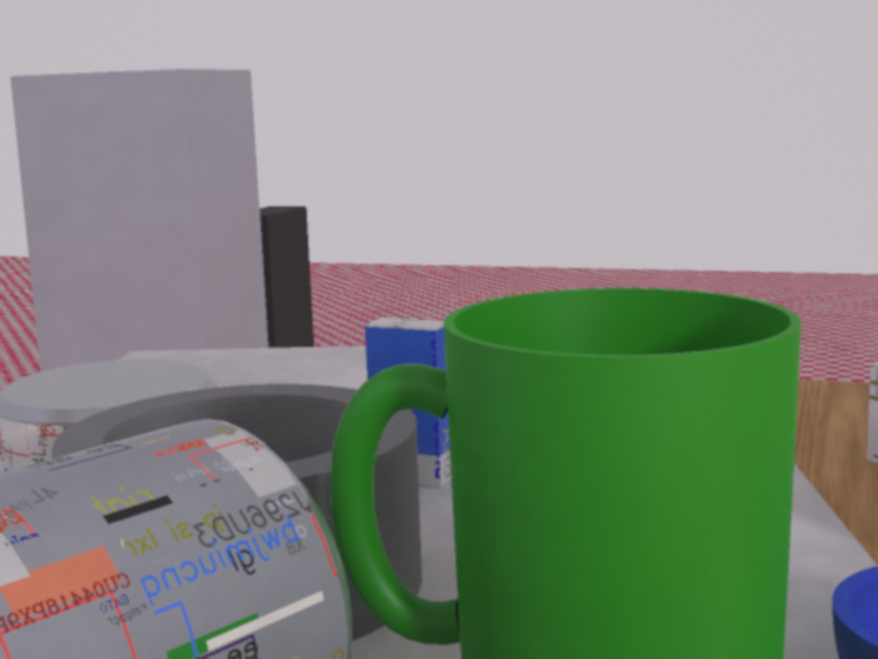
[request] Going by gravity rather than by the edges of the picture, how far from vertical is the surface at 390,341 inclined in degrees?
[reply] around 0°
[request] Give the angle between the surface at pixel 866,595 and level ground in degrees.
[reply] around 84°
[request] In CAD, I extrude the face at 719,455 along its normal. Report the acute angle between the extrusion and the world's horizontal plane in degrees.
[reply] around 1°
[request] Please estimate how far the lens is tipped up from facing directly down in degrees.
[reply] around 78°
